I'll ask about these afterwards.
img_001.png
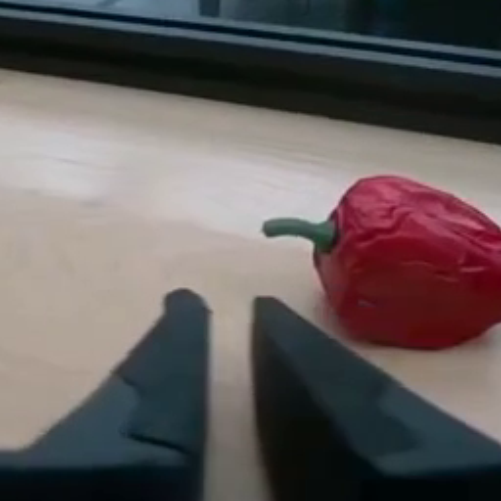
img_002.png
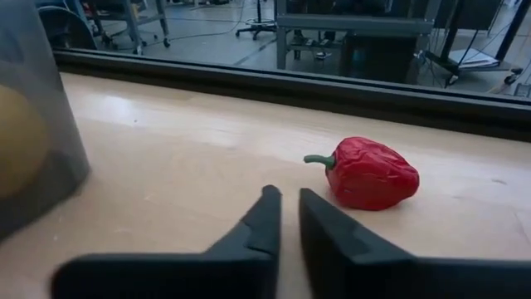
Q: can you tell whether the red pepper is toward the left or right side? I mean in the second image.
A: right
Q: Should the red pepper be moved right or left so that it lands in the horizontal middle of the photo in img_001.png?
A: left
